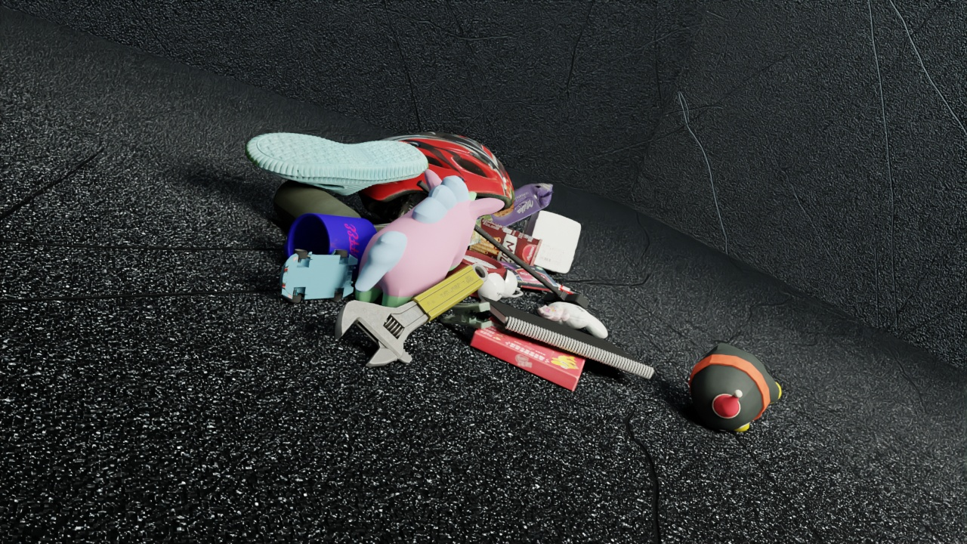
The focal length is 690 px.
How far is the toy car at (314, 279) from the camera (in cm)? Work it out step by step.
Endpoints: (281, 270), (355, 270)
Real size ≈ 8.3 cm
Apparent size = 355 − 281 = 74 px
Depth = focal length × real size / apparent size = 690 × 8.3 / 74 = 77.4 cm
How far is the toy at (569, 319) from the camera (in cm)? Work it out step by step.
Endpoints: (537, 309), (608, 334)
Real size ≈ 11.1 cm
Apparent size = √((608 − 537)² + (334 − 309)²) = 75 px
Depth = focal length × real size / apparent size = 690 × 11.1 / 75 = 102.1 cm
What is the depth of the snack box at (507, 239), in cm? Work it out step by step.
Endpoints: (477, 222), (540, 246)
Real size ≈ 12.4 cm
Apparent size = √((540 − 477)² + (246 − 222)²) = 67 px
Depth = focal length × real size / apparent size = 690 × 12.4 / 67 = 127.7 cm
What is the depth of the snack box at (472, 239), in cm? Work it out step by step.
Endpoints: (375, 229), (481, 237)
Real size ≈ 16.3 cm
Apparent size = √((481 − 375)² + (237 − 229)²) = 106 px
Depth = focal length × real size / apparent size = 690 × 16.3 / 106 = 106.1 cm
